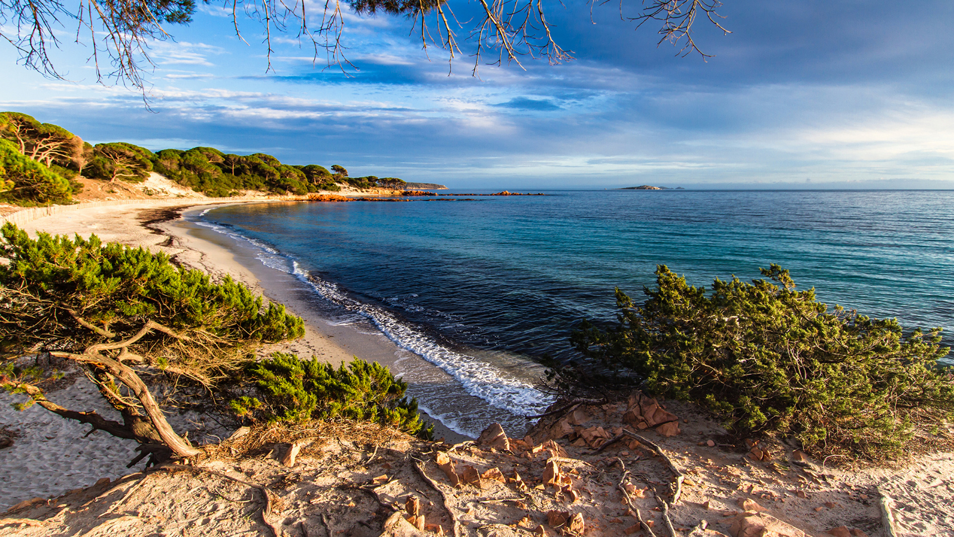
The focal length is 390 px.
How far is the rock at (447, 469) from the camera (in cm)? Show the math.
Edge pixels: (437, 451), (459, 486)
True size ≈ 45.3 cm
Size in the image = √((459 - 437)² + (486 - 451)²) = 41 px
Depth = focal length × true size / size in the image = 390 × 45.3 / 41 = 430.9 cm
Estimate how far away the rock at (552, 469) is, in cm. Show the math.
Edge pixels: (554, 457), (546, 485)
True size ≈ 31.2 cm
Size in the image = √((554 - 546)² + (485 - 457)²) = 29 px
Depth = focal length × true size / size in the image = 390 × 31.2 / 29 = 419.6 cm
